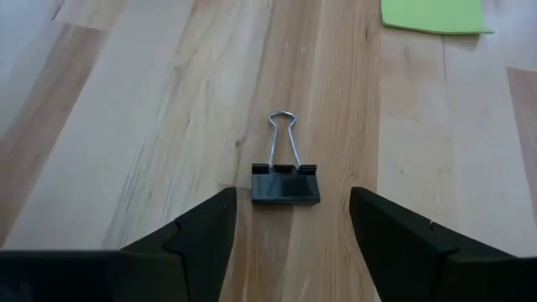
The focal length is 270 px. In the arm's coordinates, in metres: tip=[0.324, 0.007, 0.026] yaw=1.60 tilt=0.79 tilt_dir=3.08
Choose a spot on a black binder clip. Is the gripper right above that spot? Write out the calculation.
Black binder clip: pixel (285, 184)
Going straight down, the gripper lands at: (284, 218)
Error right in the image ≈ -0.001 m
Error up in the image ≈ 0.014 m
Image right, in the arm's axes = (cos(yaw), sin(yaw)) = (cos(1.60), sin(1.60)) = (-0.029, 1.000)
Image up, in the arm's axes = (-sin(yaw), cos(yaw)) = (-1.000, -0.029)
Move = error right × image right + error up × image up = -0.001 × (-0.029, 1.000) + 0.014 × (-1.000, -0.029) = (-0.014, -0.001) m
Target = tip + move = (0.324, 0.007) + (-0.014, -0.001) = (0.310, 0.006) m
Distance to move = √((-0.014)² + (-0.001)²) = 0.014 m
Lined up (within 0.02 m)? 0.014 < 0.02, so yes
